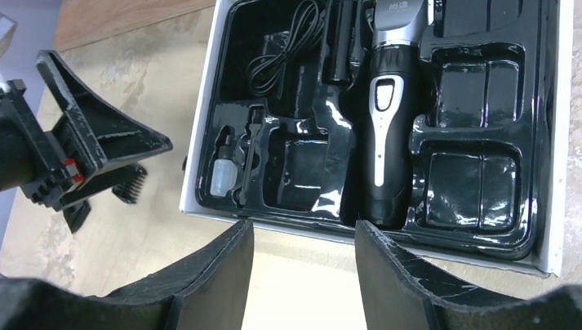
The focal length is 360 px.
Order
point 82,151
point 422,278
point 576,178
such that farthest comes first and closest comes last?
1. point 82,151
2. point 576,178
3. point 422,278

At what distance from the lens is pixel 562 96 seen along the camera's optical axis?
0.174m

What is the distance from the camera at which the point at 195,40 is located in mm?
446

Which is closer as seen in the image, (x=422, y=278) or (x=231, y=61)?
(x=422, y=278)

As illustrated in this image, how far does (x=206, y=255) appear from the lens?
0.100m

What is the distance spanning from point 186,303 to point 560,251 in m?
0.185

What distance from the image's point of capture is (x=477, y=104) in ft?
0.690

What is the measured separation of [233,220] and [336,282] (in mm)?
98

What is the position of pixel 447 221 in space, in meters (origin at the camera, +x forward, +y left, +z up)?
(0.205, -0.093, -0.034)

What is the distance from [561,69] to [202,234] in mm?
332

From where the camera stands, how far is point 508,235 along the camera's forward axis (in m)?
0.182

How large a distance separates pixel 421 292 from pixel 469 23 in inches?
8.28

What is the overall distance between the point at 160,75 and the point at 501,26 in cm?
39.9

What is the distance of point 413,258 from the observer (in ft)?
0.320

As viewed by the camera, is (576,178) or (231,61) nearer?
(576,178)

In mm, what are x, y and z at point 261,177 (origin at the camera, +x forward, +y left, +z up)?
(281, 23, -10)

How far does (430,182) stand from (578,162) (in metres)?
0.095

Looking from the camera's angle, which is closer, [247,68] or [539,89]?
[539,89]

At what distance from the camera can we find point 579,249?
0.205 metres

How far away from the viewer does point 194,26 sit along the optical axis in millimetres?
451

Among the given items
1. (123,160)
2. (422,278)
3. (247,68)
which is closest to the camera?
(422,278)

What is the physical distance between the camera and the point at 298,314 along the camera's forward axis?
0.984 feet

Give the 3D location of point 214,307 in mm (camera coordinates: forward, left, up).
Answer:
(84, 18, -34)
